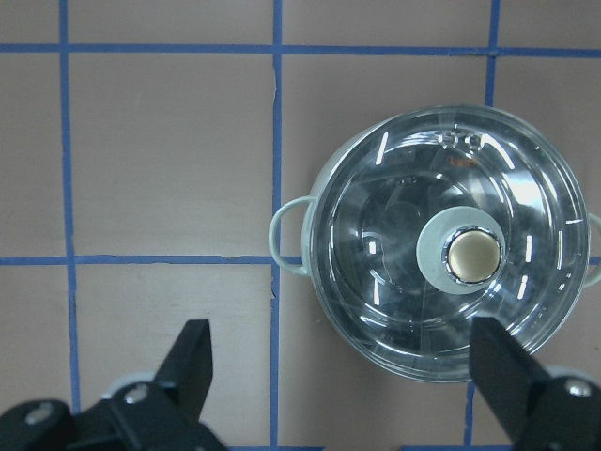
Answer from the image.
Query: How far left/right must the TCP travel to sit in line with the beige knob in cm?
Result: right: 10.3
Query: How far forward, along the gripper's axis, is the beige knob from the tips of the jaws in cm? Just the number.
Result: 15.5
